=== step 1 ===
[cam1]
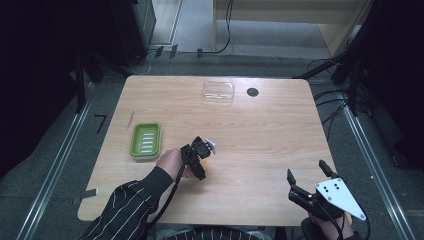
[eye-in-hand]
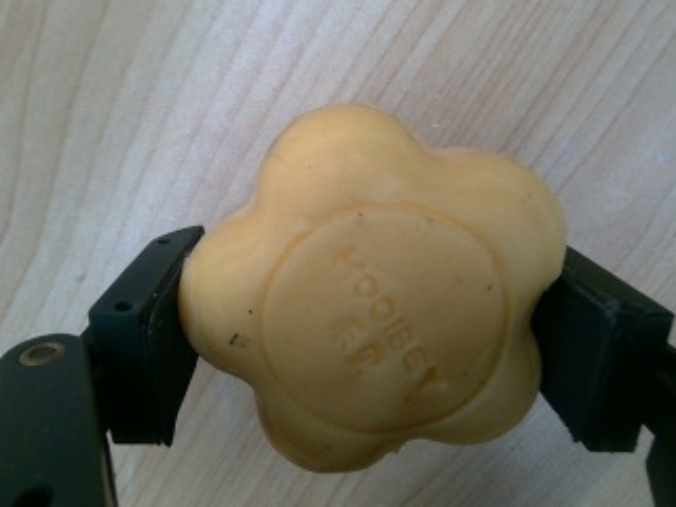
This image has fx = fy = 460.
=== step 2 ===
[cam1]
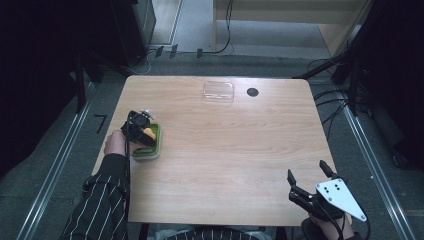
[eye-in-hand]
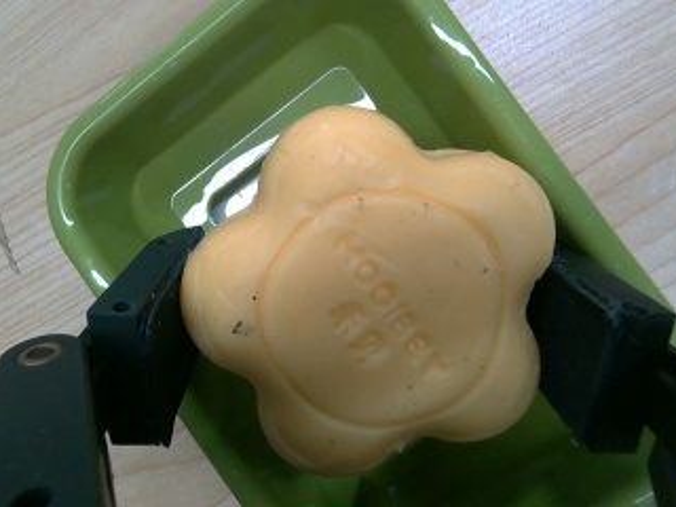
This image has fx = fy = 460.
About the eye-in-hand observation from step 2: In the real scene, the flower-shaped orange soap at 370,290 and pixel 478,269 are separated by 1.5 cm, point to point.
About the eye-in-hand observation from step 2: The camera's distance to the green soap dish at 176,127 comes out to 10.8 cm.
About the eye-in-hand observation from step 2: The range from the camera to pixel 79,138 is 9.4 cm.
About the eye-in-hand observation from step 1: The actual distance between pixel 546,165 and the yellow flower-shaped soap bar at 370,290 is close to 6.4 cm.
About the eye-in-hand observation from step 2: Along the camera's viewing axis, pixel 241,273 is 6.3 cm out.
